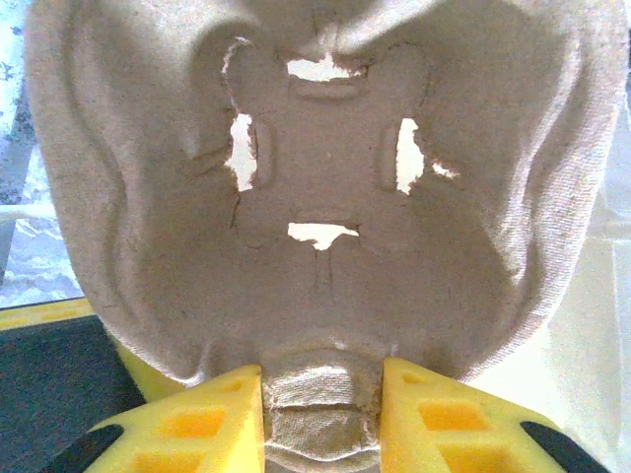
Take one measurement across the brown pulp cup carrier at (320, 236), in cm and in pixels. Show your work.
Actual size ≈ 10.2 cm
Edges: (63, 236), (584, 236)
Size in pixels = 584 - 63 = 521 px
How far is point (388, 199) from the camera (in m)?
0.110
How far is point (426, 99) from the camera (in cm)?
9.5
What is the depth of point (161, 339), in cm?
8.6
